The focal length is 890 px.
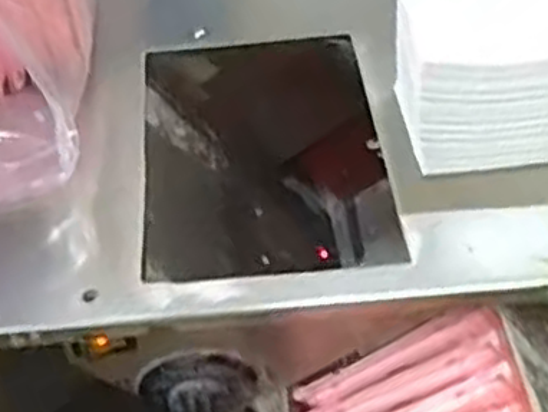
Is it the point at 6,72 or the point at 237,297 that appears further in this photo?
the point at 6,72

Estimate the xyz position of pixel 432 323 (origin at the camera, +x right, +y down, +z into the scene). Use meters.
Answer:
(0.080, 0.059, 0.458)

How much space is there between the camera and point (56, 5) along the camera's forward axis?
473 millimetres

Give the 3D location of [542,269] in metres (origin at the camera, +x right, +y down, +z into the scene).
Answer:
(0.127, 0.029, 0.423)

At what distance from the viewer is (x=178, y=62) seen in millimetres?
541

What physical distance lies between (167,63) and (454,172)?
192mm

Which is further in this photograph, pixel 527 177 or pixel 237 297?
pixel 527 177

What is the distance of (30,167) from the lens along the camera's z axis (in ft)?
1.531

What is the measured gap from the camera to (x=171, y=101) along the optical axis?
548mm

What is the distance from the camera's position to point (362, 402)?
462mm

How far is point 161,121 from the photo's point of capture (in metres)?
0.539

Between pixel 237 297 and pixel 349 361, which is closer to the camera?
pixel 237 297

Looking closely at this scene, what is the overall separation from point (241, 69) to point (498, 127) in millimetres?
179

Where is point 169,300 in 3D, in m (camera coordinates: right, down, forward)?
(-0.046, 0.042, 0.407)

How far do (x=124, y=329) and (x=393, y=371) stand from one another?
0.140 meters

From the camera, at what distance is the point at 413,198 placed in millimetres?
472

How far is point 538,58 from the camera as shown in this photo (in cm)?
41.0

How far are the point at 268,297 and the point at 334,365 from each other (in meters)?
0.092

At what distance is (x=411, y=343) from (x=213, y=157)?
0.174 m

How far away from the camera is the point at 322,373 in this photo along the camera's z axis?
48.7cm

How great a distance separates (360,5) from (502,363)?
0.334 metres
